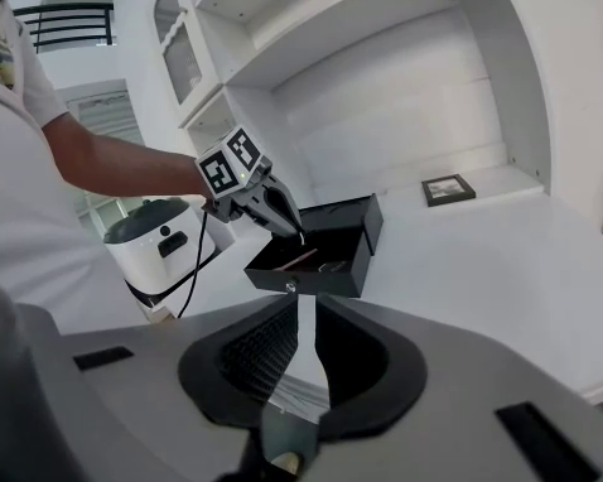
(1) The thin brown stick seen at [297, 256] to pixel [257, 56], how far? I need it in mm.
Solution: It's about 504mm.
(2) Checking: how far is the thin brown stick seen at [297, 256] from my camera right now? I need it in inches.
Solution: I'd estimate 18in.
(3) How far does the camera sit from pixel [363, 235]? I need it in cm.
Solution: Roughly 33cm from the viewpoint.
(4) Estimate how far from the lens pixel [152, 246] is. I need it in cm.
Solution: Maybe 80cm.
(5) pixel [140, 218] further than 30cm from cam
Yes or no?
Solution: yes
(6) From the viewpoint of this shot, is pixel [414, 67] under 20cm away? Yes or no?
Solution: no
